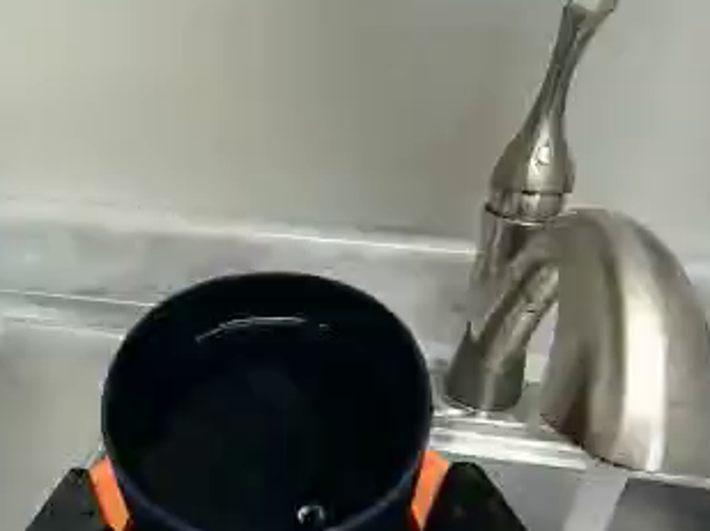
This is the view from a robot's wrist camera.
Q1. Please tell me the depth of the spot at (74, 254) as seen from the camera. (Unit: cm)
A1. About 49.5 cm

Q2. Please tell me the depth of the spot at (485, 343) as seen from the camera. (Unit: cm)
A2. About 38.6 cm

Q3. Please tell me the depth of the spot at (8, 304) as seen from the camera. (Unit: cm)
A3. About 48.9 cm

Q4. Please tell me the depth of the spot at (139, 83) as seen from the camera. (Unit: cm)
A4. About 45.4 cm

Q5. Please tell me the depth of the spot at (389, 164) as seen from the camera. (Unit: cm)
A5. About 47.1 cm

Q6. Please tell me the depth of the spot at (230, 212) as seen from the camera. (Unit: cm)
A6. About 49.7 cm

